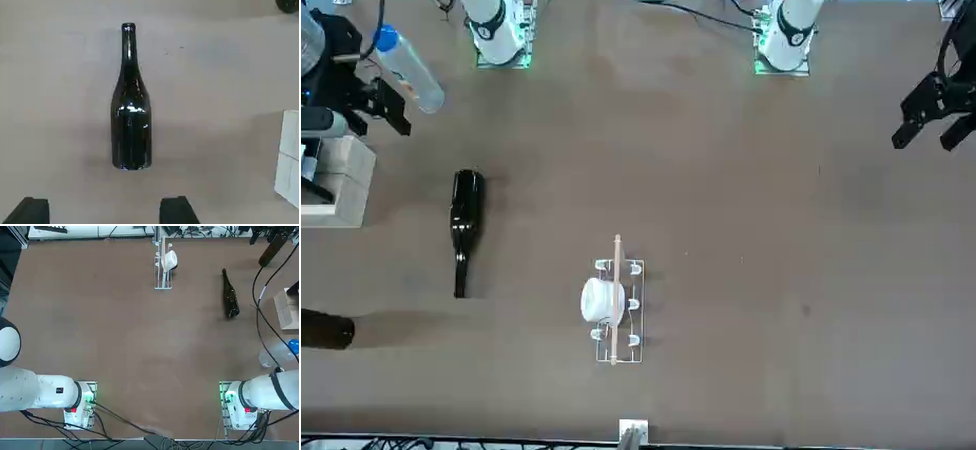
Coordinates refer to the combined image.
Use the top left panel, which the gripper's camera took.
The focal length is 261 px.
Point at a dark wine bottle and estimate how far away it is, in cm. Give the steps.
Pixel: (131, 125)
Opposite edges: (131, 22), (131, 169)
Apparent size = 169 - 22 = 147 px
Physical size ~ 29.4 cm
Depth = focal length * physical size / apparent size = 261 * 29.4 / 147 = 52.2 cm
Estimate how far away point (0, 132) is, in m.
0.591
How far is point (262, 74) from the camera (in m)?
0.584
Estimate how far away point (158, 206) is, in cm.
63.0
